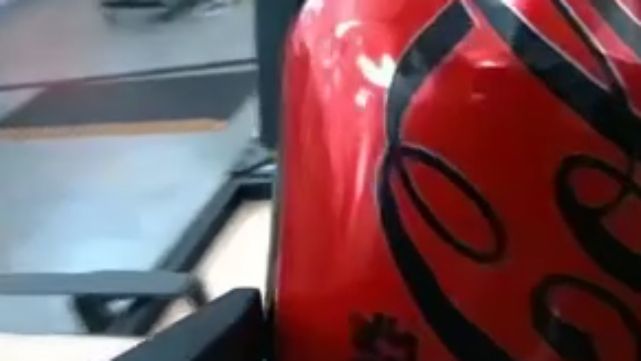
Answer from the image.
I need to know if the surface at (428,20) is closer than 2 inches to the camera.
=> No
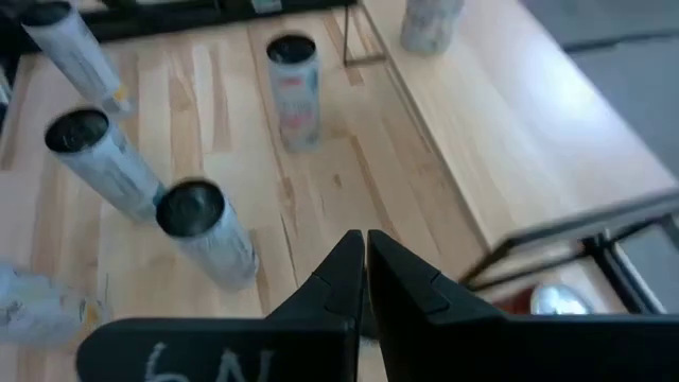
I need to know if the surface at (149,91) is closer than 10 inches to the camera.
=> No
